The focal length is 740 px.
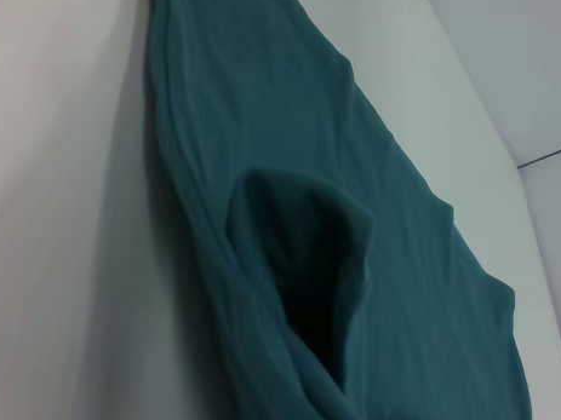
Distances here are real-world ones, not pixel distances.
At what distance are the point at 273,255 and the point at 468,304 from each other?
0.341m

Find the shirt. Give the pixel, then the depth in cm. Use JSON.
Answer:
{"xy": [319, 277], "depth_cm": 33.3}

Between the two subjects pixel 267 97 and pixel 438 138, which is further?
pixel 438 138

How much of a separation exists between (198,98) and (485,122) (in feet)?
2.637

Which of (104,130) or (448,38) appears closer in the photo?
(104,130)

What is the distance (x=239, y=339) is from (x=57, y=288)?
81mm

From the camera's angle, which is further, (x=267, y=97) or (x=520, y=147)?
(x=520, y=147)

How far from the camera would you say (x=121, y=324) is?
24.0cm

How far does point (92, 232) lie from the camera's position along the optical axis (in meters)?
0.244

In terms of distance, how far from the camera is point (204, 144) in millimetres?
320

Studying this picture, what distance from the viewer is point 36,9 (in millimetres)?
261

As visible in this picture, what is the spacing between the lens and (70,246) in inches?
9.18

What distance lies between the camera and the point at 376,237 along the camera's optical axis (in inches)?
18.78

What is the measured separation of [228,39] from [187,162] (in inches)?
4.24

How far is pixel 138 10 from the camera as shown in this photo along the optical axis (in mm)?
319

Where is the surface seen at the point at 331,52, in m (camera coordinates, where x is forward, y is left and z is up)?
(0.527, -0.036, 0.112)

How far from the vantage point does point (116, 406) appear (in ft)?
0.739

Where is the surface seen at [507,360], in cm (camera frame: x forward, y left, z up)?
(64.4, -19.8, -13.2)
